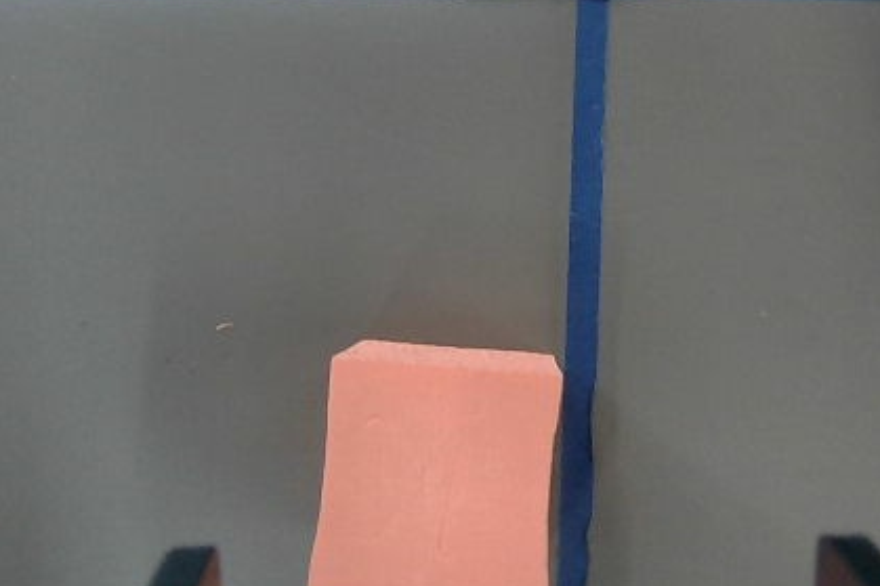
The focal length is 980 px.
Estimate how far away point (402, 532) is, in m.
0.239
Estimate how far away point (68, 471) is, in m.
0.303
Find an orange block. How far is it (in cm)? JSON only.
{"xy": [442, 431], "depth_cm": 23.9}
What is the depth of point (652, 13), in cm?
29.9
